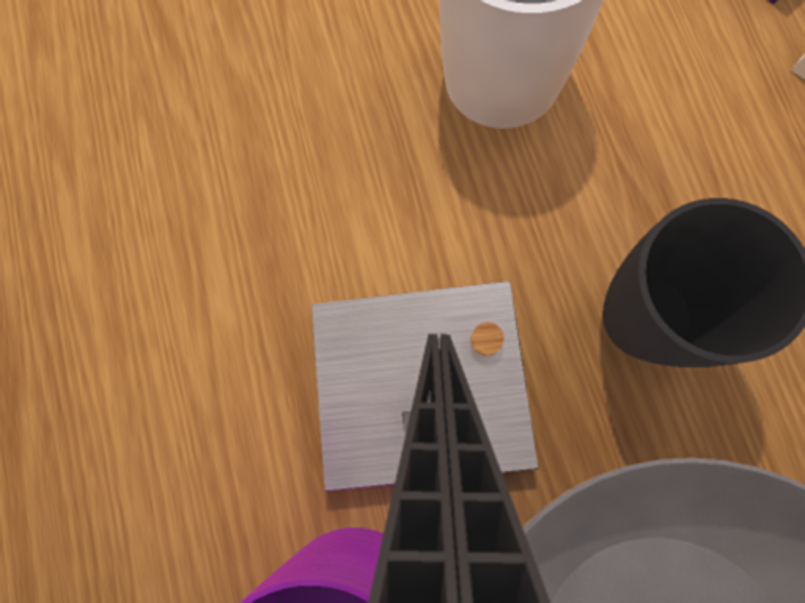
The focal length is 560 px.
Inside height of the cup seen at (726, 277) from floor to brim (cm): 6.9
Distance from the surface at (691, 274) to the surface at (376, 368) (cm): 14.2
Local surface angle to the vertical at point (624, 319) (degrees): 5
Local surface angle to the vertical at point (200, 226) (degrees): 90
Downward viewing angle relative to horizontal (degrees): 78
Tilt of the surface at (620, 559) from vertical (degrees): 90
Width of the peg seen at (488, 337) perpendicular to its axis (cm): 1.4
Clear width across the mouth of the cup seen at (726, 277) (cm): 5.2
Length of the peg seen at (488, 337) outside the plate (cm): 0.7
